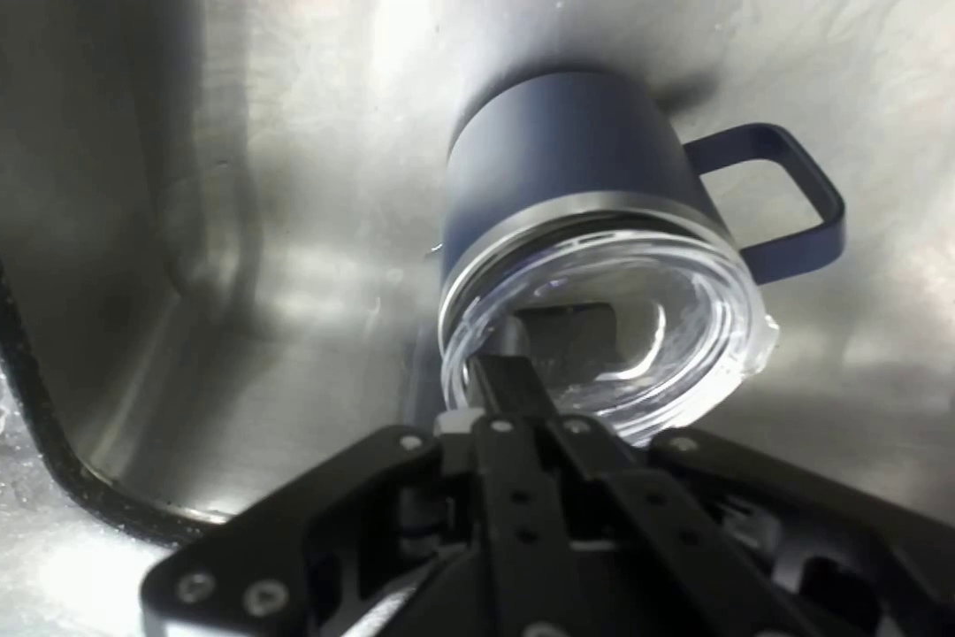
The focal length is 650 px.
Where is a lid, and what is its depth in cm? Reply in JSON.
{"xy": [626, 306], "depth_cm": 18.3}
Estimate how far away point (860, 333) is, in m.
0.307
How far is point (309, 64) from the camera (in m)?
0.244
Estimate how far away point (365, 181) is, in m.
0.276
